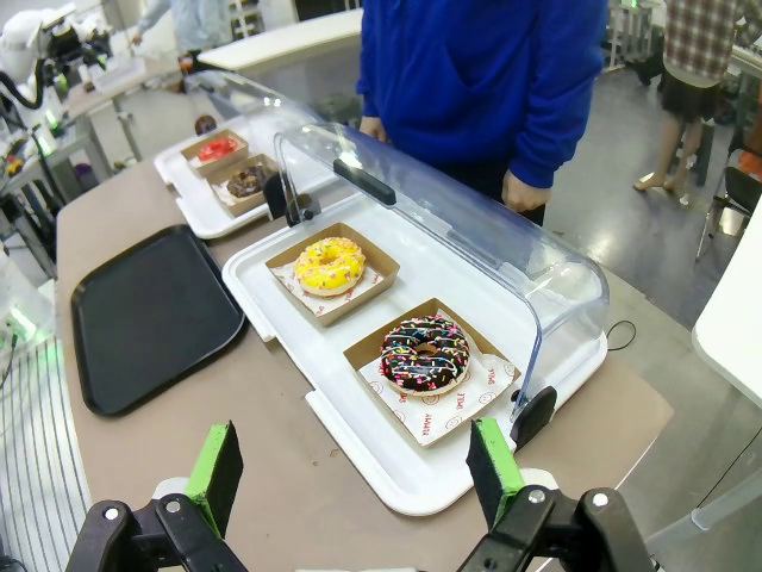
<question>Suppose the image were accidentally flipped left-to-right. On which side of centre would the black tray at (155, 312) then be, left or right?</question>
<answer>right</answer>
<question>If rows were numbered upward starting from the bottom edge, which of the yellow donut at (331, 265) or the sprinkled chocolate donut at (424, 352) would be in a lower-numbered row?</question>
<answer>the sprinkled chocolate donut</answer>
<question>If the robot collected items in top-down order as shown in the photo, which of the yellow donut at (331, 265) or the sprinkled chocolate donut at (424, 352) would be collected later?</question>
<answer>the sprinkled chocolate donut</answer>
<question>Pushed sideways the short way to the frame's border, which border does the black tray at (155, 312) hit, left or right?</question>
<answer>left</answer>
